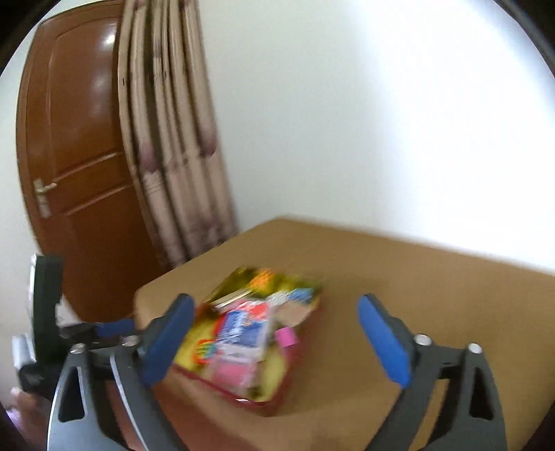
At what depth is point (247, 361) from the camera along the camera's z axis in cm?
21.1

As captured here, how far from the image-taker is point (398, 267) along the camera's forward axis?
1.364 feet

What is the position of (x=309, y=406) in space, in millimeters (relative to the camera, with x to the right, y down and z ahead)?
(39, 213, 199)

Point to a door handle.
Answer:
[43,198]

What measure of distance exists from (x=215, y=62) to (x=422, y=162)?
0.90 m

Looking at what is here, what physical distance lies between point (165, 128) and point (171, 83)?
23.4cm

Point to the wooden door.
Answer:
[87, 139]

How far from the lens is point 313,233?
611 millimetres

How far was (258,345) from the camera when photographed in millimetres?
219

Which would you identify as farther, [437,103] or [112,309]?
[112,309]

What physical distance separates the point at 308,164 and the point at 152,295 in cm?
60.3

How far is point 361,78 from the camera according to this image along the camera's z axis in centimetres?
42.9

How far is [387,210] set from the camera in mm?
569

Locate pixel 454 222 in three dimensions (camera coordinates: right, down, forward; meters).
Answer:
(0.482, -0.031, 0.435)

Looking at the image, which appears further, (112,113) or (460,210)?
(112,113)

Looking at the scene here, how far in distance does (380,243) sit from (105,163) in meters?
1.08

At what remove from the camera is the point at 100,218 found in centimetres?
71.0

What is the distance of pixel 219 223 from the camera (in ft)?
3.36
